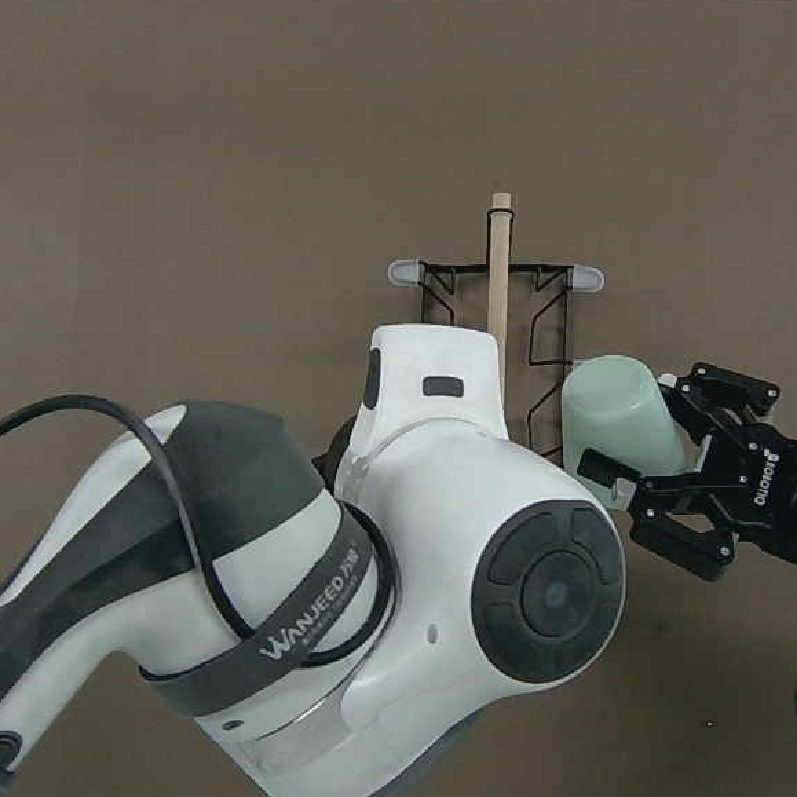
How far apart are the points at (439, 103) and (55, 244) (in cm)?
38.0
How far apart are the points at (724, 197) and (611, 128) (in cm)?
12.4
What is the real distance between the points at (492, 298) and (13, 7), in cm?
58.2
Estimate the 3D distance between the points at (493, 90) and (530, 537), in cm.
65.1
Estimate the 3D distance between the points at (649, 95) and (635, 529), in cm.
48.4
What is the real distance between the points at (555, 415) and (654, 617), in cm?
20.0
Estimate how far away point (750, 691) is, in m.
0.830
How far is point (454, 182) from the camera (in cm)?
88.2
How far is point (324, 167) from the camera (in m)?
0.884
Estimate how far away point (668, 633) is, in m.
0.837
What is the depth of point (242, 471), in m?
0.338
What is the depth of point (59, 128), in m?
0.885
